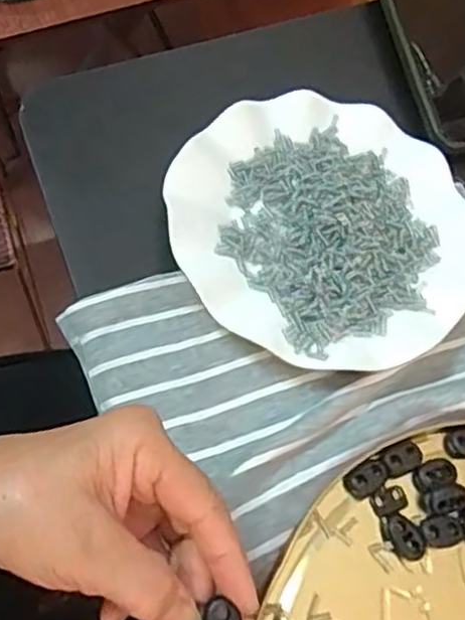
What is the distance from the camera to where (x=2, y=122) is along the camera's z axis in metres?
1.251

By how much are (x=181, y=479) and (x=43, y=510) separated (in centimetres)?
5.7

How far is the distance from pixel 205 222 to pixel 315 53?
0.600ft

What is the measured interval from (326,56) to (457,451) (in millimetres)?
285

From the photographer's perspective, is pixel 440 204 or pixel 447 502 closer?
pixel 447 502

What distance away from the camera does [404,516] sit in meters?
0.393

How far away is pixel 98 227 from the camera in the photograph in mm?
502

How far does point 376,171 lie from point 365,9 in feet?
0.556

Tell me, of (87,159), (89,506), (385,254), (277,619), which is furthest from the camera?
(87,159)

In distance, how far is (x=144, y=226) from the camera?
51.2 centimetres

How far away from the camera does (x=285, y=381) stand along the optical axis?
0.408 metres

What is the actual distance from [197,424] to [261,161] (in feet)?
0.568

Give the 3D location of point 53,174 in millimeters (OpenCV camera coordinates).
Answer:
(-130, -99, 467)

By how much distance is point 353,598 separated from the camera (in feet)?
1.236

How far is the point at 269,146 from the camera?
447 millimetres

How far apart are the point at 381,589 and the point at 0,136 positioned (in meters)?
1.141

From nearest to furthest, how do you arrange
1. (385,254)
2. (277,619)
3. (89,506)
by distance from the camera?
(89,506)
(277,619)
(385,254)

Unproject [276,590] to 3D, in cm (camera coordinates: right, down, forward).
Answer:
(1.8, 13.3, 37.1)

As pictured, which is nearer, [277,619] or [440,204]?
[277,619]

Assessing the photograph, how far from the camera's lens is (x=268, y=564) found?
0.376 meters

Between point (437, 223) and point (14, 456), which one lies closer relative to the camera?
point (14, 456)

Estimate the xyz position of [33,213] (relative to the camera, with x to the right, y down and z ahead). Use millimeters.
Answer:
(-362, -175, 1171)

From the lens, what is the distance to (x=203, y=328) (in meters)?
0.407
